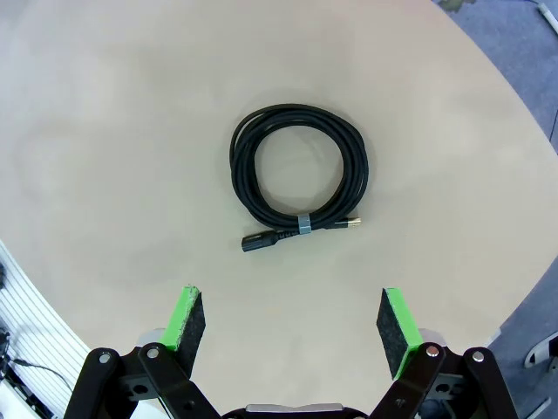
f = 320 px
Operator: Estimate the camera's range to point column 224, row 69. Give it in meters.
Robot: 0.283 meters
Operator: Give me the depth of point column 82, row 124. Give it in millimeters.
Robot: 304 millimeters
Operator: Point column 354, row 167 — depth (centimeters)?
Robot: 27.3 centimeters
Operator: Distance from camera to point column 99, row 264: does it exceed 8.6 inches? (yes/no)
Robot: yes
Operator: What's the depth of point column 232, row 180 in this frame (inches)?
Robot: 11.3 inches
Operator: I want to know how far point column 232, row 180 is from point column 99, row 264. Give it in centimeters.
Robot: 19.6 centimeters
